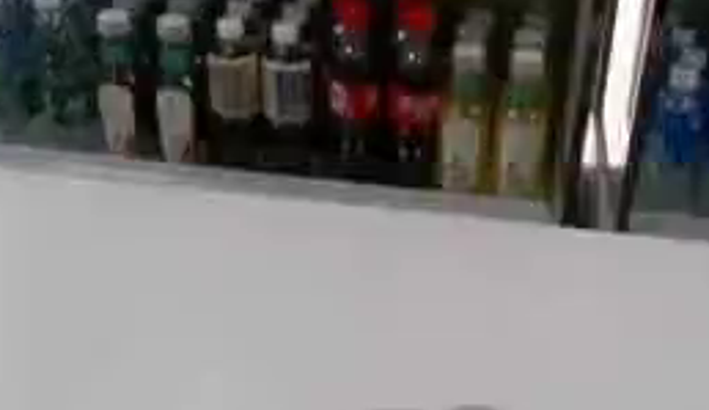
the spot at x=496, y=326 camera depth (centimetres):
27.3
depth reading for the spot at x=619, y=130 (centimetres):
96.4
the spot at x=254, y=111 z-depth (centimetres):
115.4
